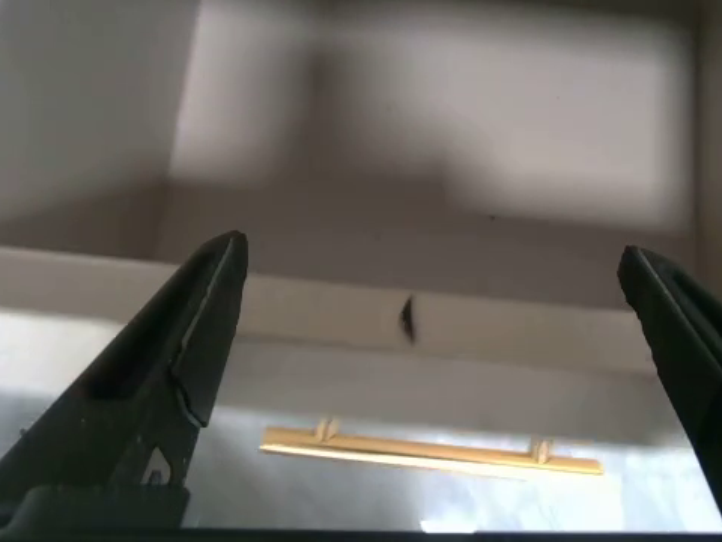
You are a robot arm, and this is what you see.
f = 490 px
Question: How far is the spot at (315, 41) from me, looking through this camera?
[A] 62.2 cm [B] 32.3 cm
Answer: [B]

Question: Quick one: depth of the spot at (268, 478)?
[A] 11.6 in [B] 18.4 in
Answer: [A]

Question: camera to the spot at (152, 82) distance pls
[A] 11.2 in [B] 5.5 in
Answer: [A]

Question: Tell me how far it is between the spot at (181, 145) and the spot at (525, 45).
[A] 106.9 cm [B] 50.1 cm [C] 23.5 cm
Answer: [C]

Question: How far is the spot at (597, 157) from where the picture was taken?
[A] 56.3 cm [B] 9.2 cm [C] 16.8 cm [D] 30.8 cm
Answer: [D]

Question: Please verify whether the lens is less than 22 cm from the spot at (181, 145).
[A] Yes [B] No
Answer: [B]

